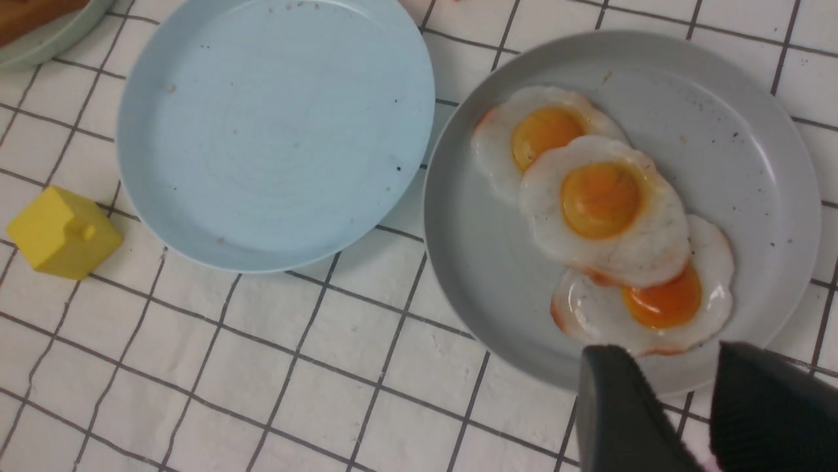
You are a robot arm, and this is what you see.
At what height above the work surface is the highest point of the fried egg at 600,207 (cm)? It reaches 2.5 centimeters.
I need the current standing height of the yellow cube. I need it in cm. It stands 3.4 centimeters high.
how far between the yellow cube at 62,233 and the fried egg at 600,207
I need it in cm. Straight line: 28.2 centimeters.
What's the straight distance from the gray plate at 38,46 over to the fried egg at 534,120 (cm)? Close to 31.9 centimeters.
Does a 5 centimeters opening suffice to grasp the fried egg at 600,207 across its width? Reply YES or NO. NO
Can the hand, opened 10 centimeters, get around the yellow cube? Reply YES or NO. YES
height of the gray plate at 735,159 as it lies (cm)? I'd say 1.7 centimeters.
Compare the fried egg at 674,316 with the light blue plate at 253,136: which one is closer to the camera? The fried egg sits closer.
